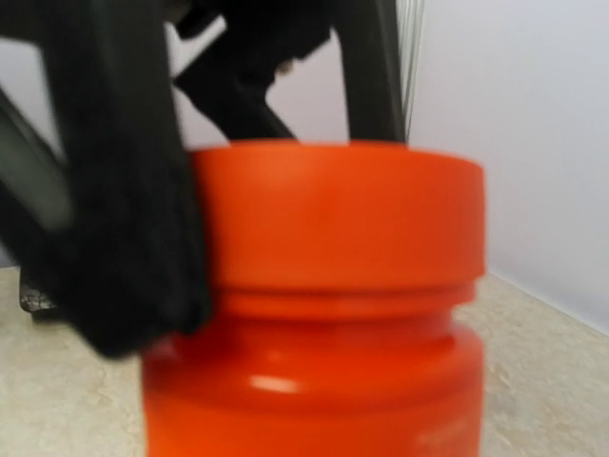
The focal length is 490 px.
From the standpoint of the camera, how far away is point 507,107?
2.360ft

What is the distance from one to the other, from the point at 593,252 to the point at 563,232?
0.054 m

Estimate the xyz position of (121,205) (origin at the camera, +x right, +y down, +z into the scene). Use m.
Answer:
(-0.017, -0.002, 0.043)

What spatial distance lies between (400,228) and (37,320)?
562mm

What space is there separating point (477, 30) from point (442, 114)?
162mm

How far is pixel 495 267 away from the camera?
772mm

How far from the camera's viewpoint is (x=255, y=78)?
12.9 cm

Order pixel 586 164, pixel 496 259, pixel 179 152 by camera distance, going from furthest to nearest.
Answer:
pixel 496 259, pixel 586 164, pixel 179 152

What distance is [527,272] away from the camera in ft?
2.351

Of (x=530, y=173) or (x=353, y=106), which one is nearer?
(x=353, y=106)

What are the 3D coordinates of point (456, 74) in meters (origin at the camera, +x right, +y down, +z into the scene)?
(0.273, -0.269, 0.805)

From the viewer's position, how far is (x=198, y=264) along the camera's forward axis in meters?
0.050

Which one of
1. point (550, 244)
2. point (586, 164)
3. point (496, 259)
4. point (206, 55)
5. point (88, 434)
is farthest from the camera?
point (496, 259)

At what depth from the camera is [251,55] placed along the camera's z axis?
0.125 metres

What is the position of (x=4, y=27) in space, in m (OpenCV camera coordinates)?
(-0.064, -0.043, 0.091)

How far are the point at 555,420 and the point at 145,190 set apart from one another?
490 millimetres

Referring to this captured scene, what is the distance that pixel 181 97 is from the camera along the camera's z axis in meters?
0.717

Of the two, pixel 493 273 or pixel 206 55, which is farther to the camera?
pixel 493 273

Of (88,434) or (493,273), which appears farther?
(493,273)

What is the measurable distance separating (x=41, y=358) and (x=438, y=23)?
0.812 metres

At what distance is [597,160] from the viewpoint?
0.597 m

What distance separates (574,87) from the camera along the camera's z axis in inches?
24.15

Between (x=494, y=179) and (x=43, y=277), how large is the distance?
79.4 cm
